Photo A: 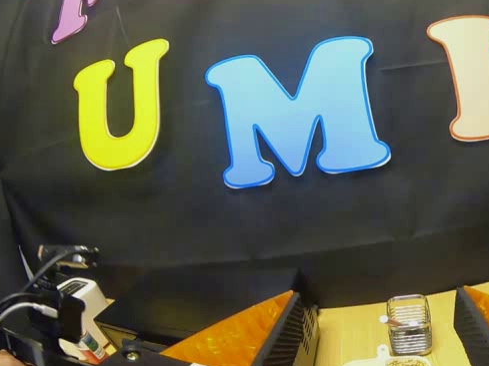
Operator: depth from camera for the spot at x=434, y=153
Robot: around 20.8 inches
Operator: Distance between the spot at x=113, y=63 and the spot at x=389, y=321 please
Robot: around 33.2 inches
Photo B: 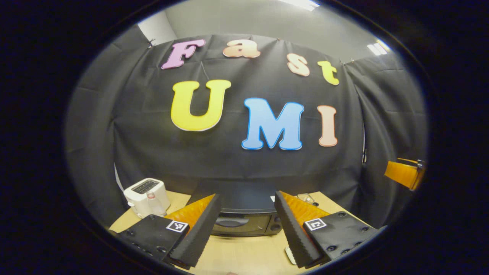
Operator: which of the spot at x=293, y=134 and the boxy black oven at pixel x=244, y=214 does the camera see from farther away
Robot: the spot at x=293, y=134
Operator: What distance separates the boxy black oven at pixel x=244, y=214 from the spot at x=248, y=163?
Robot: around 13.9 inches
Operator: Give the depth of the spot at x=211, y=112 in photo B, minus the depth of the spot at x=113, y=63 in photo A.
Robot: -3.9 inches
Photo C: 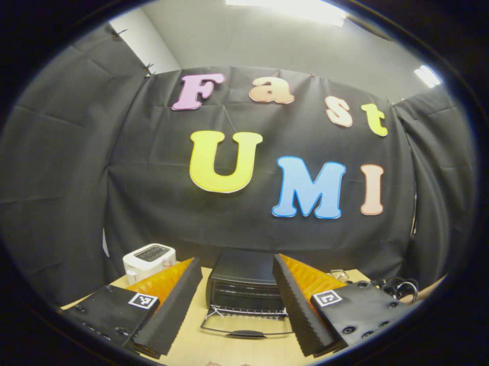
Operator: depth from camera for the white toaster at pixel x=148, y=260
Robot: around 17.2 inches
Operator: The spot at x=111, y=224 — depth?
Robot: around 27.5 inches
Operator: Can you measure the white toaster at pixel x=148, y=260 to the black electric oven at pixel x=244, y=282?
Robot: around 13.4 inches
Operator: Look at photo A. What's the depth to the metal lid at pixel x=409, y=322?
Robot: around 17.2 inches
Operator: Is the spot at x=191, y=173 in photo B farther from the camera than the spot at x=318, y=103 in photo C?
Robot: no
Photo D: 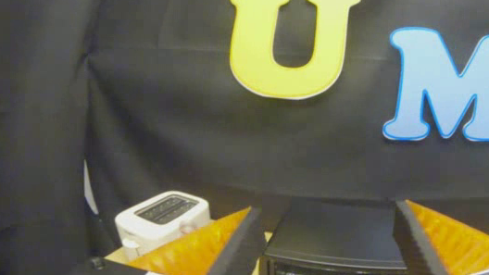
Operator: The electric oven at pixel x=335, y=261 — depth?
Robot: around 16.8 inches
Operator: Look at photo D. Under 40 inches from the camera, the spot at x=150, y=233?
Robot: yes
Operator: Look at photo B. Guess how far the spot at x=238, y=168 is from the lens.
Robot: around 25.1 inches
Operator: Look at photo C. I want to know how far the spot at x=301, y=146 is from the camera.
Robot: around 29.3 inches
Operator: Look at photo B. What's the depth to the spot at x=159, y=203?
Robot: around 11.6 inches
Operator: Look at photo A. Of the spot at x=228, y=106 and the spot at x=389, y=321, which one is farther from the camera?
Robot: the spot at x=228, y=106
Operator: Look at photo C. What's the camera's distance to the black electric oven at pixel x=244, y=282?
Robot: around 14.7 inches
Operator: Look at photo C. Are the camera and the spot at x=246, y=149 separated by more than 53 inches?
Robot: no
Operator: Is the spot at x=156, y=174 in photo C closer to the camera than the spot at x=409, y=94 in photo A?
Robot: no
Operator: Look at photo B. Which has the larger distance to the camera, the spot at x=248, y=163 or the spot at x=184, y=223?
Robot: the spot at x=248, y=163
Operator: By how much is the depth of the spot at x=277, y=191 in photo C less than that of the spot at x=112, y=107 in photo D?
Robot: 7.4 inches
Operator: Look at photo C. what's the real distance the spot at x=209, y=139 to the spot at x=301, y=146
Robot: around 17.5 inches
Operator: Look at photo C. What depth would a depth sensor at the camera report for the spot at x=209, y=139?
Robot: around 29.9 inches
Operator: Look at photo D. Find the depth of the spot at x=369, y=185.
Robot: around 27.3 inches
